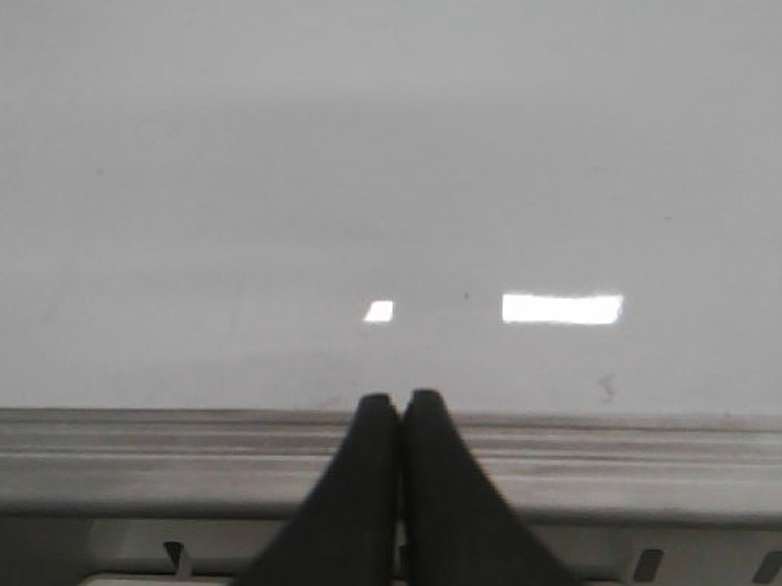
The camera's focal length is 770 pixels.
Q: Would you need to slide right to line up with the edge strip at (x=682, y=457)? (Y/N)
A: Y
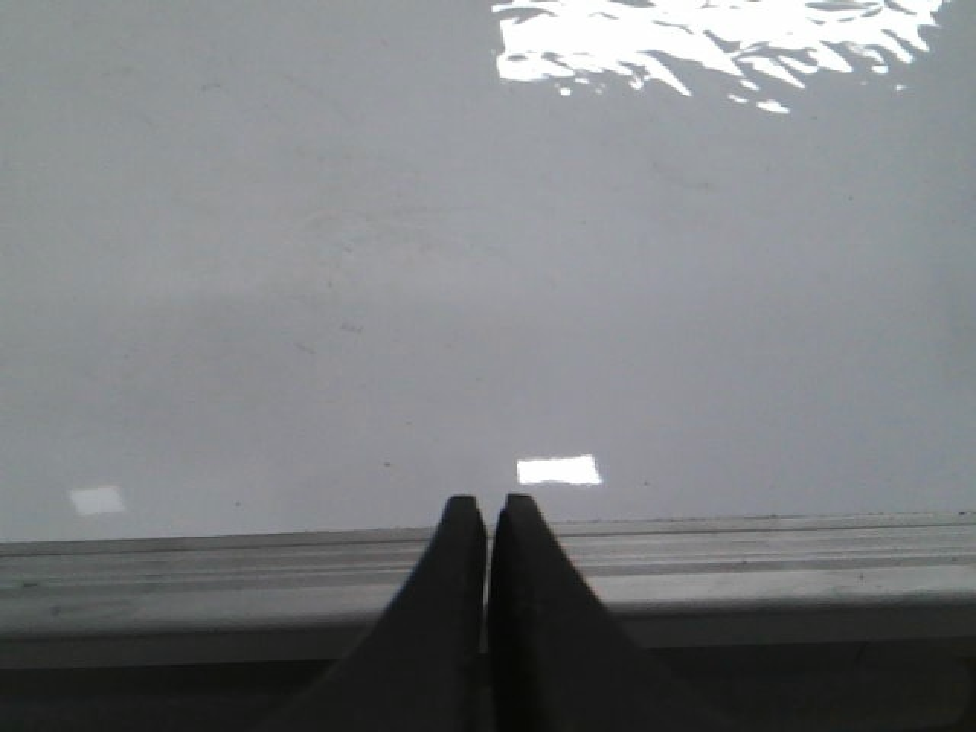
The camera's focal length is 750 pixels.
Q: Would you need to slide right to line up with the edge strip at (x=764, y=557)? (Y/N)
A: Y
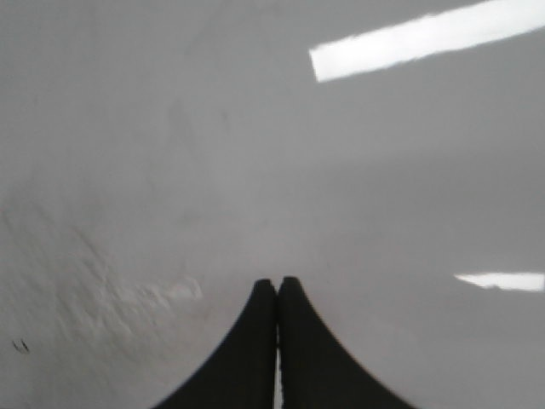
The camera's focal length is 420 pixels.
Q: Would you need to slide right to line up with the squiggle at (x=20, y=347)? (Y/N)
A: N
